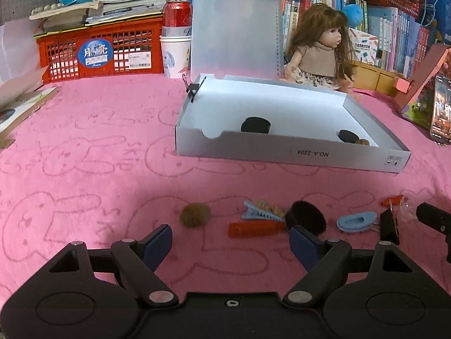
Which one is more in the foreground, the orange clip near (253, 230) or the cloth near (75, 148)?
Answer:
the orange clip
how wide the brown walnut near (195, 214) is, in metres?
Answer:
about 0.023 metres
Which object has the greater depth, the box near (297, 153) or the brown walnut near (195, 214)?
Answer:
the box
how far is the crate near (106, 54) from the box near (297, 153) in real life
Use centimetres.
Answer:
about 53.7 centimetres
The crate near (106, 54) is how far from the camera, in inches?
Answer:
about 19.3 inches
